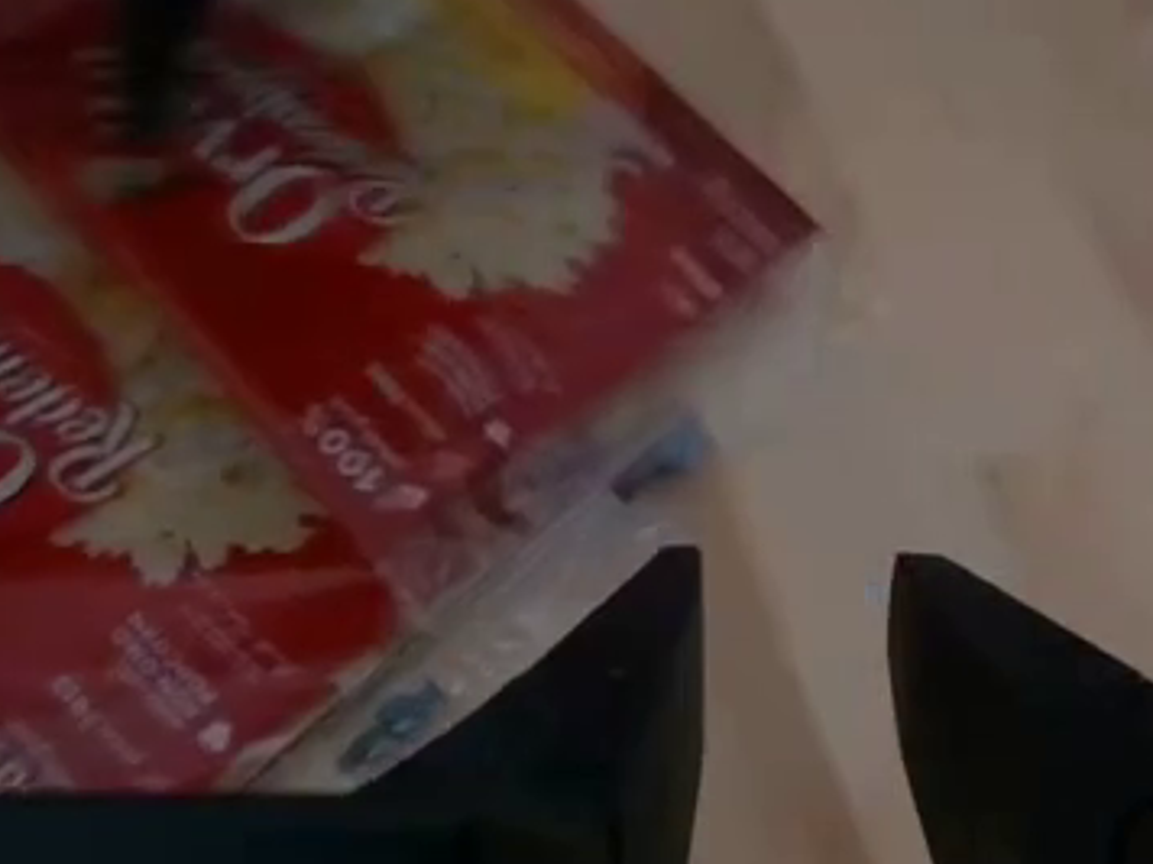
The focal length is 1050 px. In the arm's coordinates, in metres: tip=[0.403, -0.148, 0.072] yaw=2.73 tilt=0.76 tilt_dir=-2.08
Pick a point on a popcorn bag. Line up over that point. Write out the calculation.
Popcorn bag: at (189, 315)
Going straight down, the gripper lands at: (737, 708)
Offset right in the picture ~ -0.089 m
Offset up in the picture ~ 0.054 m
Picture right, in the arm's axes = (cos(yaw), sin(yaw)) = (cos(2.73), sin(2.73)) = (-0.916, 0.400)
Picture up, in the arm's axes = (-sin(yaw), cos(yaw)) = (-0.400, -0.916)
Move = offset right * picture right + offset up * picture up = -0.089 * (-0.916, 0.400) + 0.054 * (-0.400, -0.916) = (0.060, -0.085) m
Goal = tip + move = (0.403, -0.148) + (0.060, -0.085) = (0.463, -0.233) m
Distance to move = sqrt(0.060**2 + (-0.085)**2) = 0.104 m
Lined up before the move (within 0.02 m)? 0.104 >= 0.02, so no
